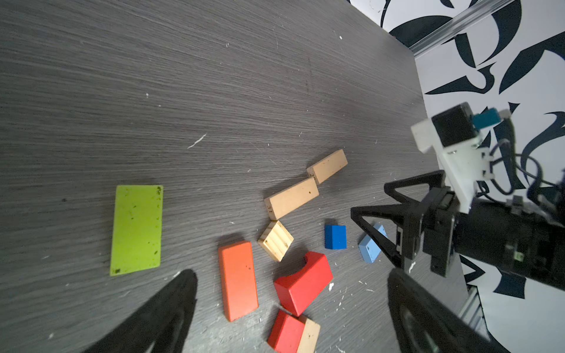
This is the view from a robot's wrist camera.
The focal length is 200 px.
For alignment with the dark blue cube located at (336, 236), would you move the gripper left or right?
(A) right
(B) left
A
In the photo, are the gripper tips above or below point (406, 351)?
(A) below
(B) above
B
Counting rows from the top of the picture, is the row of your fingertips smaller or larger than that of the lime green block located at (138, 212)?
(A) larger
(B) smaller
A
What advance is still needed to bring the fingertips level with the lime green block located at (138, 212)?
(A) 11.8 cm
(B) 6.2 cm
B
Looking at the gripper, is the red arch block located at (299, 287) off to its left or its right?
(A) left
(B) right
B
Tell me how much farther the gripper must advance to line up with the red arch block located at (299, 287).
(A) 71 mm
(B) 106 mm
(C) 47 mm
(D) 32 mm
A
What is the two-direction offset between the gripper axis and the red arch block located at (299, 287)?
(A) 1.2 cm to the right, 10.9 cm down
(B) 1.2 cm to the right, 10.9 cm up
A
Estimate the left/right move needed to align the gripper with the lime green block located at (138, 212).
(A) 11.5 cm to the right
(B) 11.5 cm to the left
B
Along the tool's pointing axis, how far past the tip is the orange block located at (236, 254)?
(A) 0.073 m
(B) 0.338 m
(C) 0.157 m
A
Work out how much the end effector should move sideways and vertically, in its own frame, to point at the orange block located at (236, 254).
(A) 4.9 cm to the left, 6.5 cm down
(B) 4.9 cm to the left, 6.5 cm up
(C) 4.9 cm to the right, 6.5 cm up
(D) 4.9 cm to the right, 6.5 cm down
A
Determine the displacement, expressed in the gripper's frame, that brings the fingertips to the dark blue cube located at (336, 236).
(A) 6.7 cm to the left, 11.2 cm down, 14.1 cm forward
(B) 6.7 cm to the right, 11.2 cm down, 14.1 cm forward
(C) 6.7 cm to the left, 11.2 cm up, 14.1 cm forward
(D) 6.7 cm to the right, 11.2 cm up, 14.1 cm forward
B
